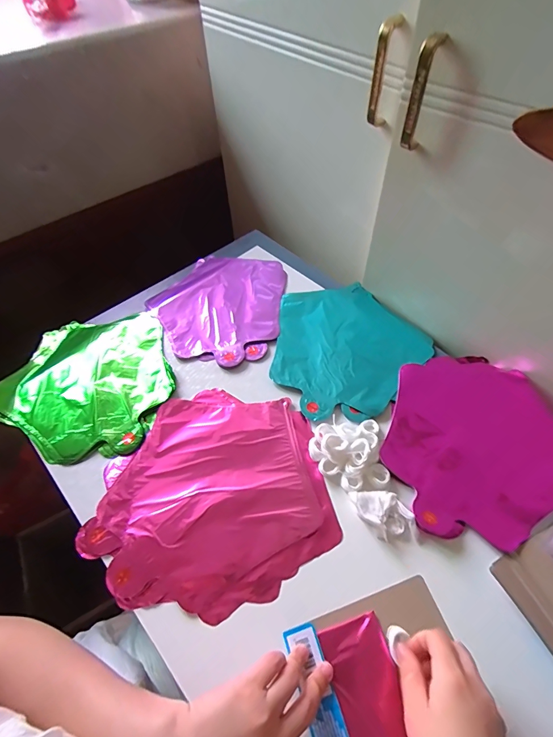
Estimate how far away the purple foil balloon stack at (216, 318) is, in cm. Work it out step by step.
Opposite edges: (145, 306), (280, 306)
Actual size: about 22.5 cm
Size in pixels = 280 - 145 = 135 px
Focal length: about 360 px
Distance = focal length * actual size / size in pixels = 360 * 22.5 / 135 = 60.0 cm
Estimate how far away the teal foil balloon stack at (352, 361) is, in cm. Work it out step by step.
Opposite edges: (273, 354), (435, 354)
Actual size: about 24.5 cm
Size in pixels = 435 - 273 = 162 px
Distance = focal length * actual size / size in pixels = 360 * 24.5 / 162 = 54.4 cm
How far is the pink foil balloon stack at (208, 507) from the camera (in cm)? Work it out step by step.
Opposite edges: (75, 538), (342, 538)
Actual size: about 31.2 cm
Size in pixels = 342 - 75 = 267 px
Distance = focal length * actual size / size in pixels = 360 * 31.2 / 267 = 42.1 cm
